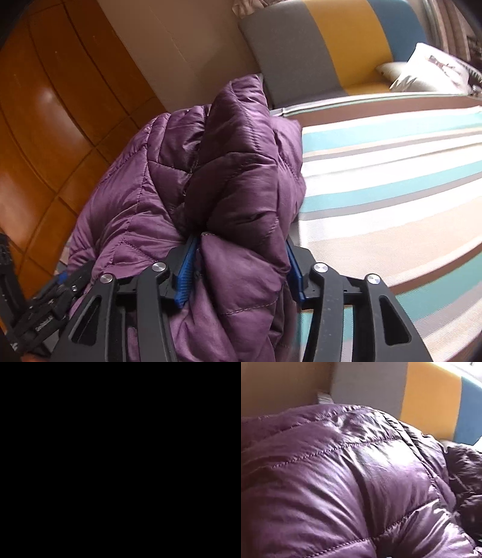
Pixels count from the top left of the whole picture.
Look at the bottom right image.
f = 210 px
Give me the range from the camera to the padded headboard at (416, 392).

45.3 in.

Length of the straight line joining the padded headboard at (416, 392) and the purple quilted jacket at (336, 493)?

45.6 in.

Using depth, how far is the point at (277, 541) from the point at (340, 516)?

1.4 in.

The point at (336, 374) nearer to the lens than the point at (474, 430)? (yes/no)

Yes.

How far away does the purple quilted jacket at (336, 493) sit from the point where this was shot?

4.7 in.

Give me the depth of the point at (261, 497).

4.2 in.

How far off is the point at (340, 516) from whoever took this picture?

4.4 in.

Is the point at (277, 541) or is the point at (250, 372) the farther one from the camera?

The point at (250, 372).

